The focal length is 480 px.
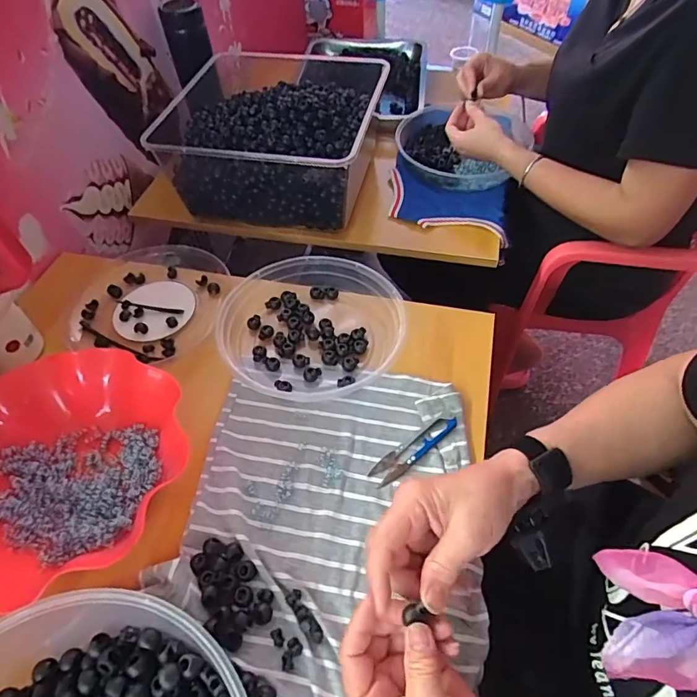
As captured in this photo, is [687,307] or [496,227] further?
[687,307]

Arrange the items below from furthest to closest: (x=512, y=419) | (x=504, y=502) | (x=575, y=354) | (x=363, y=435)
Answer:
(x=575, y=354) → (x=512, y=419) → (x=363, y=435) → (x=504, y=502)

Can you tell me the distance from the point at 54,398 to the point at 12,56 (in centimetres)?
41.4

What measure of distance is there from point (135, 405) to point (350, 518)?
240 mm

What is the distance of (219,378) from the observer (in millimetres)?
518

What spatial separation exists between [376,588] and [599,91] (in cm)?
62.0

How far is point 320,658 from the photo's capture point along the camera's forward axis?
0.363 m

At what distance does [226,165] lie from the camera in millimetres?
661

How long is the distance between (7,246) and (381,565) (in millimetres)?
435

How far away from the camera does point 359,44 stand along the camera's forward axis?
3.628ft

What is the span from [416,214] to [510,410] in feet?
1.794

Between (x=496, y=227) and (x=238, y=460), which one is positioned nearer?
(x=238, y=460)

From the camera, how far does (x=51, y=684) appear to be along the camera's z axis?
0.321 meters

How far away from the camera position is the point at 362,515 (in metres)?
0.429

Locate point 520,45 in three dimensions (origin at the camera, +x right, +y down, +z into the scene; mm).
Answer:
(860, -1518, 2404)

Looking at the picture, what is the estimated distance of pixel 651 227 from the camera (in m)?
0.608

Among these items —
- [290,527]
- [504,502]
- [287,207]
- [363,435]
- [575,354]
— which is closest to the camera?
[504,502]

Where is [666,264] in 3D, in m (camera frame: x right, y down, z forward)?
(0.454, -0.120, 0.684)

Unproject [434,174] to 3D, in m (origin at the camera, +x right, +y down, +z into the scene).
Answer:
(0.139, -0.279, 0.771)

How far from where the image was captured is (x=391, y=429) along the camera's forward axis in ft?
1.580

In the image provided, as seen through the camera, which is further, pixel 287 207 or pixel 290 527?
pixel 287 207

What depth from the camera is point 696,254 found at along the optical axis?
2.203ft

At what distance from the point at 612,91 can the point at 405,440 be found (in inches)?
19.23
